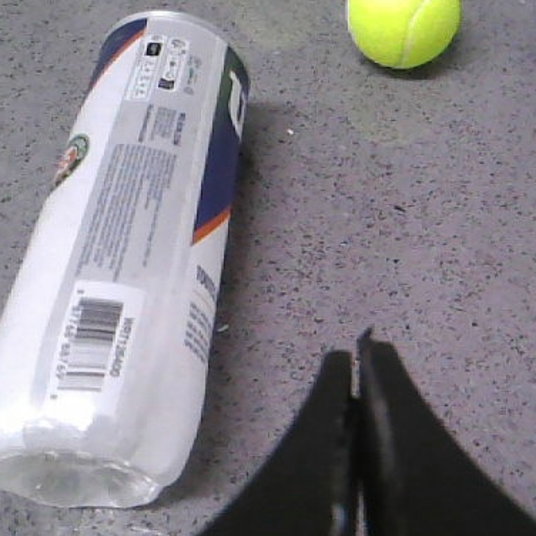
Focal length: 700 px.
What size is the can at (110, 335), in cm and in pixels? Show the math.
Physical size ≈ 21.2 cm
Edges: (55, 505), (211, 27)
Apparent size = √((211 − 55)² + (505 − 27)²) = 503 px
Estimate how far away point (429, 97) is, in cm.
41.5
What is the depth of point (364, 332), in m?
0.291
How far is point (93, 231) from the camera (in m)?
0.251
